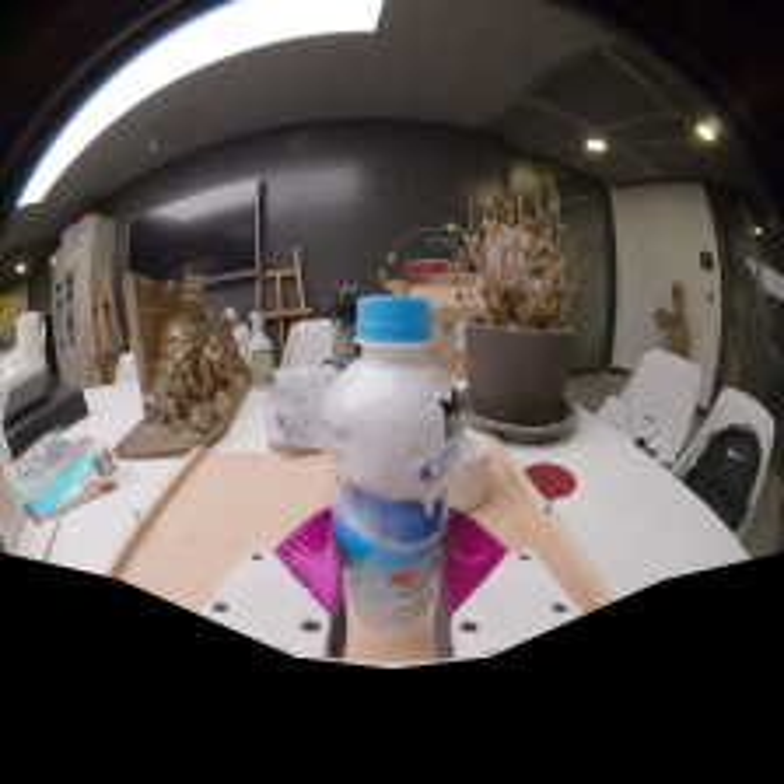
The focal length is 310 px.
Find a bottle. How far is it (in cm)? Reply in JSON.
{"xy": [393, 421], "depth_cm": 9.2}
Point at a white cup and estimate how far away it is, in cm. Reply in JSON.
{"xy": [470, 481], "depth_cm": 34.7}
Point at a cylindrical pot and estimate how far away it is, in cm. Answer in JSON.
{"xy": [519, 376], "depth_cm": 50.1}
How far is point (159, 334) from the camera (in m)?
0.602
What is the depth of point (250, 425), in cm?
62.7
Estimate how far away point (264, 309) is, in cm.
239.4
